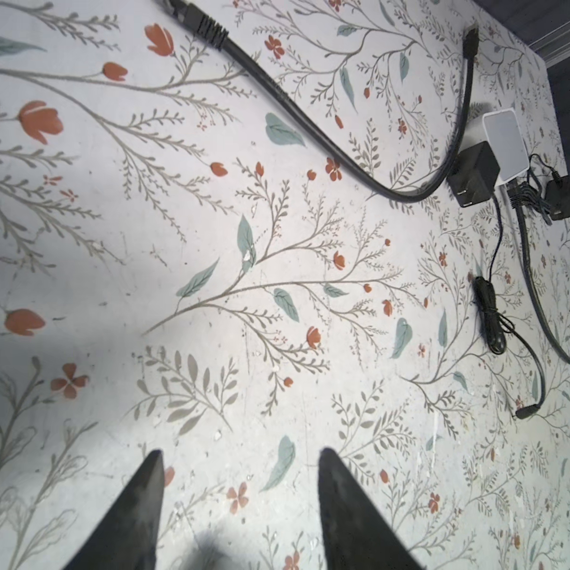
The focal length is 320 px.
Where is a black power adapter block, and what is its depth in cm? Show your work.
Position in the image: (473, 176)
Endpoints: (462, 150), (485, 200)
Size in pixels = √((485 - 462)² + (200 - 150)²) = 55 px
True size ≈ 5.2 cm
Depth = focal length · true size / size in pixels = 320 · 5.2 / 55 = 30.3 cm
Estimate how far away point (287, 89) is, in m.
0.206
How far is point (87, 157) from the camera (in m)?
0.135
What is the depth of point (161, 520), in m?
0.133
